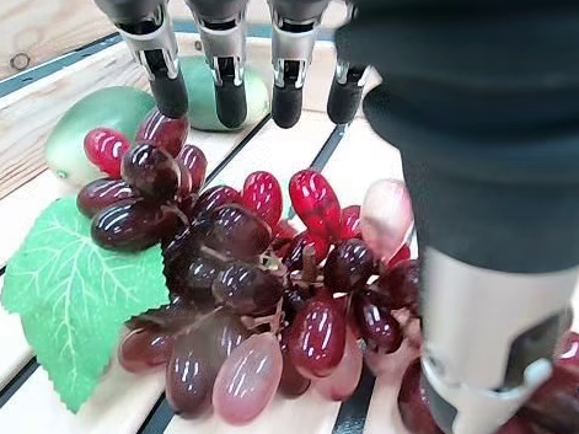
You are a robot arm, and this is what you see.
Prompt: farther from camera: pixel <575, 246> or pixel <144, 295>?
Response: Pixel <144, 295>.

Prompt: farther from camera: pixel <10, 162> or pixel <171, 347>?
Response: Pixel <10, 162>.

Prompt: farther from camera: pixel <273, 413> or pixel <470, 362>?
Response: Pixel <273, 413>.

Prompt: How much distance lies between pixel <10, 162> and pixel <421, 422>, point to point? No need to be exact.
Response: 314 mm.

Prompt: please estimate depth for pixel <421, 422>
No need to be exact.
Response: 140 mm.

